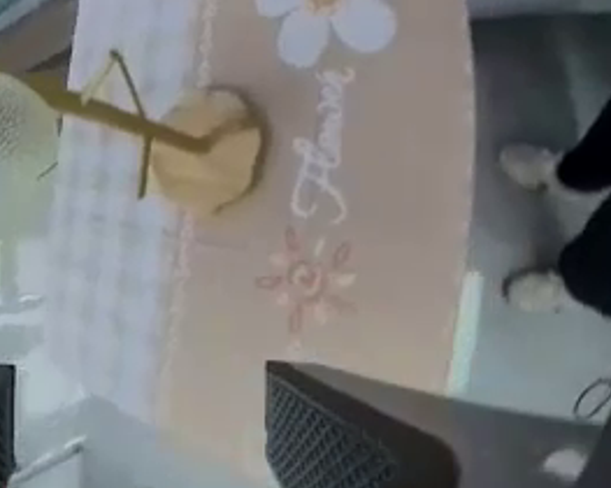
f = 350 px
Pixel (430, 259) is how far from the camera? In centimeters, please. About 38.0 centimeters from the camera.
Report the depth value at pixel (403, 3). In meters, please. Somewhere near 0.367 meters.
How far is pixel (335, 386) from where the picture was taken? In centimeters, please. Depth: 8.5 centimeters.
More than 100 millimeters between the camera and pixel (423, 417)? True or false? false
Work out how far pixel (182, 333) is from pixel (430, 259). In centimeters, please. Roughly 30.6 centimeters in a straight line.
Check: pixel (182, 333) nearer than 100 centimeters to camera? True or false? true
